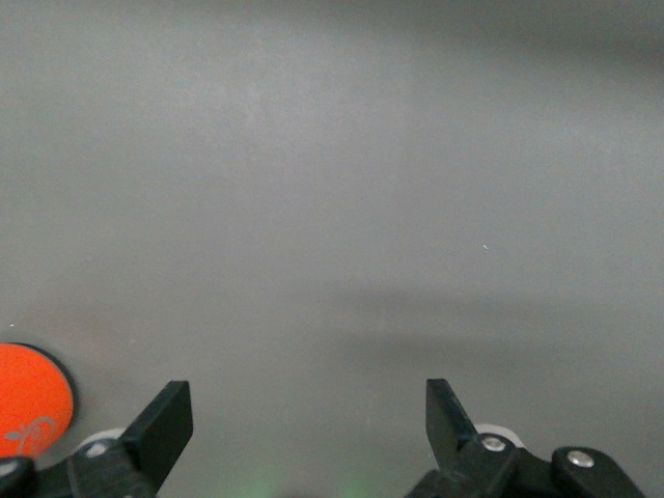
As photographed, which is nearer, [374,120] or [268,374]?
[374,120]

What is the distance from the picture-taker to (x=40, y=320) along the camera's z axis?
61.7cm

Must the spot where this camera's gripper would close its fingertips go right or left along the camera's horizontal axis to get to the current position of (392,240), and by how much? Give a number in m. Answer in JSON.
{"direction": "right", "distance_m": 0.094}

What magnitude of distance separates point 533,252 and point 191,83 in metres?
0.546

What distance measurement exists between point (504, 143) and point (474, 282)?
0.204 meters

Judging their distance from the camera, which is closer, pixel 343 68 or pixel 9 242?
pixel 343 68

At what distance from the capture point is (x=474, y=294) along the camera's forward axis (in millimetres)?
602

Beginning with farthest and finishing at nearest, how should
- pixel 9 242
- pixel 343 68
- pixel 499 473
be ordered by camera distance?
pixel 9 242, pixel 343 68, pixel 499 473

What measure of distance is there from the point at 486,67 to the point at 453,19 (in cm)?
7.7

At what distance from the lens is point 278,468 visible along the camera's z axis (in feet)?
2.159

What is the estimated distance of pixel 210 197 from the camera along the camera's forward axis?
1.904ft

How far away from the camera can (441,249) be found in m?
0.590

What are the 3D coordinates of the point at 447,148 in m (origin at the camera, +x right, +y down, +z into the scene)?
(0.158, -0.147, 0.565)

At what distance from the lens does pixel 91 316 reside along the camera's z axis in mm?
615

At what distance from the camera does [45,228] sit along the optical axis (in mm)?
591

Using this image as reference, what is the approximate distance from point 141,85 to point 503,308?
613mm

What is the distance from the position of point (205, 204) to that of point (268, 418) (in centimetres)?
35.0

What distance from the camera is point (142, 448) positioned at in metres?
0.116

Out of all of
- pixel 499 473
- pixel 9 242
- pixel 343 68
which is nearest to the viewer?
pixel 499 473

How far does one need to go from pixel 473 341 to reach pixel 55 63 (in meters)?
0.721

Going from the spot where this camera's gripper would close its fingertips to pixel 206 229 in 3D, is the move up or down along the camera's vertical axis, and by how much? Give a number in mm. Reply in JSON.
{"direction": "up", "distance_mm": 97}

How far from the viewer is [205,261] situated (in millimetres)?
598

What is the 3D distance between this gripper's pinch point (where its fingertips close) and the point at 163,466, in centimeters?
5.8

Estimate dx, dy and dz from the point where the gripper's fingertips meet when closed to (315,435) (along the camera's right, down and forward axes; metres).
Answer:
(-0.021, 0.231, 0.482)

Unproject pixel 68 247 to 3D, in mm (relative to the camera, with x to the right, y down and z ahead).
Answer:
(-398, -9, 596)

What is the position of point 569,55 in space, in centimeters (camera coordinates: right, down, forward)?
(31.7, -26.9, 54.1)

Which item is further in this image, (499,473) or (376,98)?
(376,98)
